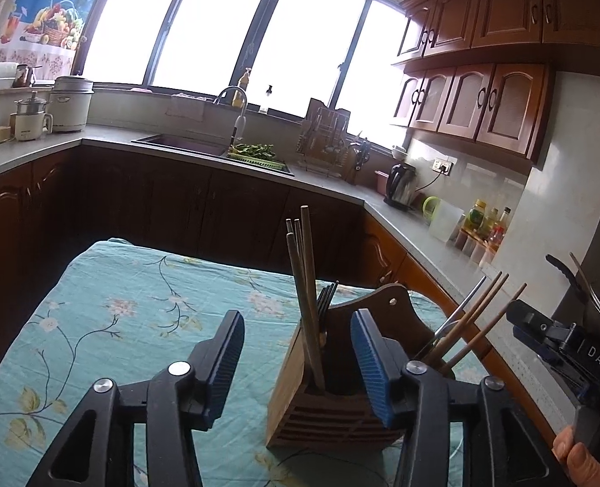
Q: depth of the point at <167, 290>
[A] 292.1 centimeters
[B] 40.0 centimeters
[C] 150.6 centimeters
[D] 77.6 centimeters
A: B
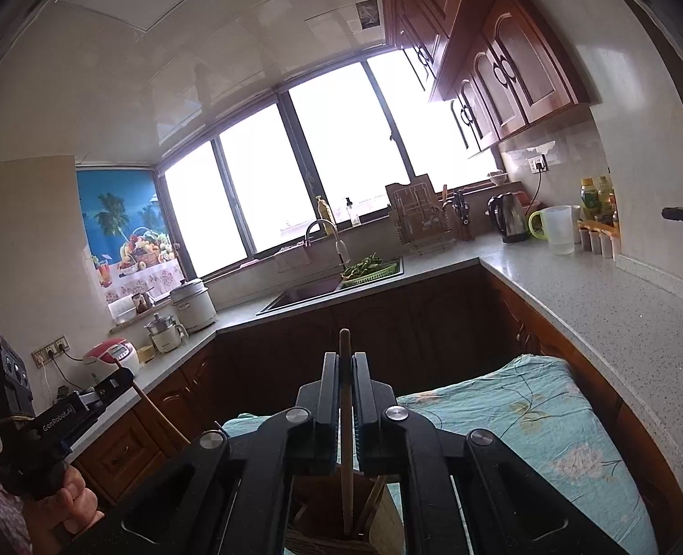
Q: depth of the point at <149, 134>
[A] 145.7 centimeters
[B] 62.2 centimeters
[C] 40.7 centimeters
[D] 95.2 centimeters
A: A
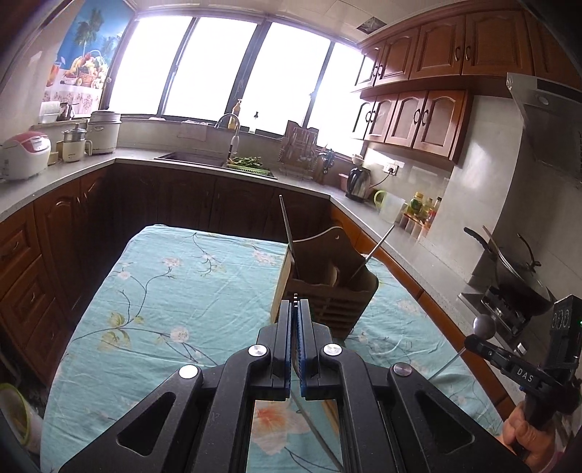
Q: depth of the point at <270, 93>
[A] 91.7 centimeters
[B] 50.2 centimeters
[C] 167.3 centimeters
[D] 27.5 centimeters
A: C
